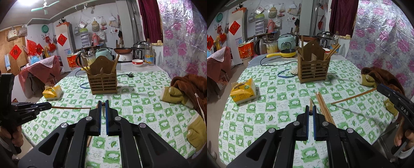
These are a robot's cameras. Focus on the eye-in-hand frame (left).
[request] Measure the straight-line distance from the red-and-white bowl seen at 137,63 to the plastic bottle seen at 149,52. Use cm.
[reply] About 19.1 centimetres.
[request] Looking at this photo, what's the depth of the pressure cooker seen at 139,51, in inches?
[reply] Maybe 33.0 inches.
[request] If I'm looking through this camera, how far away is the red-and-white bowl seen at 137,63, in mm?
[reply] The red-and-white bowl seen at 137,63 sits about 711 millimetres away.
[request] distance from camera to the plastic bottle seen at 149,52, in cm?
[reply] Estimated at 70.0 centimetres.
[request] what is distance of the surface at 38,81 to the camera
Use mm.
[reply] Close to 1489 millimetres.
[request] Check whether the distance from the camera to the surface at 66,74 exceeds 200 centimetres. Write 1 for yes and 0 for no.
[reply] 1
